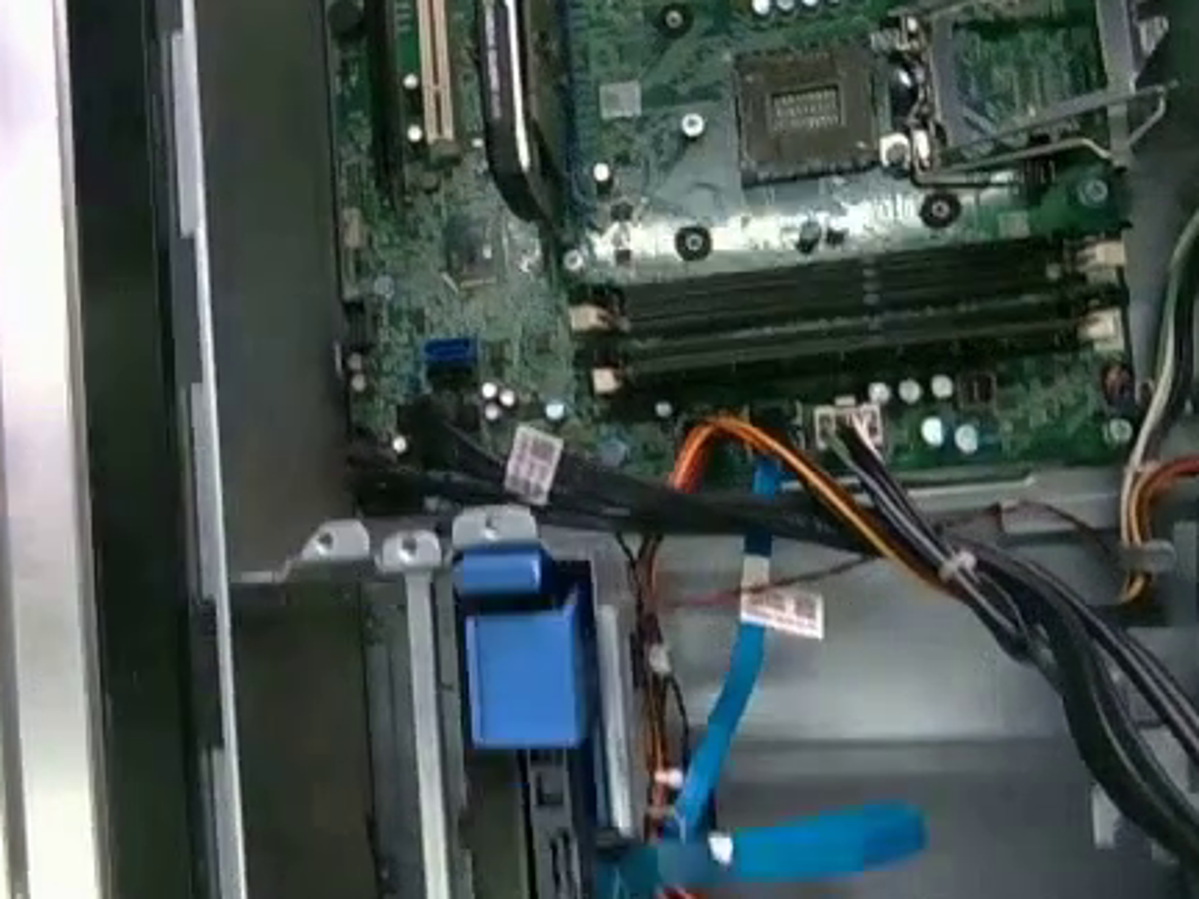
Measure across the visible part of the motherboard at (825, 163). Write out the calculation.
True size ≈ 25.5 cm
Edge pixels: (337, 163), (1125, 163)
Size in pixels = 1125 - 337 = 788 px
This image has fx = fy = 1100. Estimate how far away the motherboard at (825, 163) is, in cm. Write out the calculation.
Depth = focal length * true size / size in pixels = 1100 * 25.5 / 788 = 35.6 cm
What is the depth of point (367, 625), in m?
0.393
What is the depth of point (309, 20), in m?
0.374
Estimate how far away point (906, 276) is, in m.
0.336
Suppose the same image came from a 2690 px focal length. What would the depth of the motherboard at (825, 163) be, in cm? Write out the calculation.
Depth = focal length * true size / size in pixels = 2690 * 25.5 / 788 = 87.0 cm
